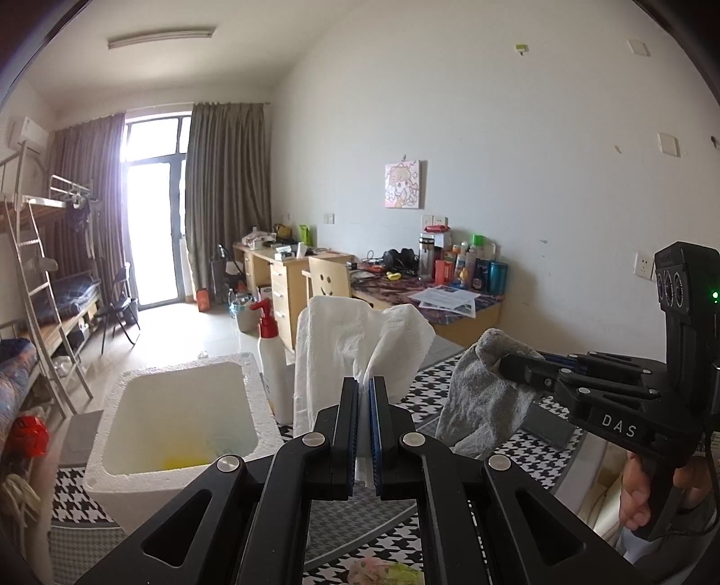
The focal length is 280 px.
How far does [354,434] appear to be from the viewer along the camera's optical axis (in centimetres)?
8.5

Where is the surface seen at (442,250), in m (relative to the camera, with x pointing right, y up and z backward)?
(0.408, 0.320, -1.345)

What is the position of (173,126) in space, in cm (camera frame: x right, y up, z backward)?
(-251.6, 250.1, -242.1)

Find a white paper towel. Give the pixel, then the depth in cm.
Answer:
(355, 342), 14.9 cm

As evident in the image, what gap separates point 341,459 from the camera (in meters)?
0.073

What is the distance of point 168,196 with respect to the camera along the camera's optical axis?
107.83 inches

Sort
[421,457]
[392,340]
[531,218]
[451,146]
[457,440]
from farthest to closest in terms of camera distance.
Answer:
[451,146] > [531,218] > [457,440] > [392,340] > [421,457]

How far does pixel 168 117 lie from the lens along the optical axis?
2.304 meters

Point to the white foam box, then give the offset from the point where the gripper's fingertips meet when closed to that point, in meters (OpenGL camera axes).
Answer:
[181,477], offset (-0.120, -0.074, 0.000)

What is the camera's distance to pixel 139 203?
2496 mm

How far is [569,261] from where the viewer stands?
910 millimetres

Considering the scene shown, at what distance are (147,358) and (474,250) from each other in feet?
8.486

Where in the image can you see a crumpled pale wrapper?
(388, 574)

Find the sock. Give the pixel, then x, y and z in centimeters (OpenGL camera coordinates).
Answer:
[484, 396], at (8.8, -5.9, -17.9)

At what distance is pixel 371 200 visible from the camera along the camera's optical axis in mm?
1825

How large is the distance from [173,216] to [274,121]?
1.866m

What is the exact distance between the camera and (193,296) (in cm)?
323.5

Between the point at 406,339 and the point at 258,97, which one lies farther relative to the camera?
the point at 258,97

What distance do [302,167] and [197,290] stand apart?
6.267 ft

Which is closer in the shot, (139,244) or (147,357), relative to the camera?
(147,357)

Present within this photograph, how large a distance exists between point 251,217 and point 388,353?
3.825 meters
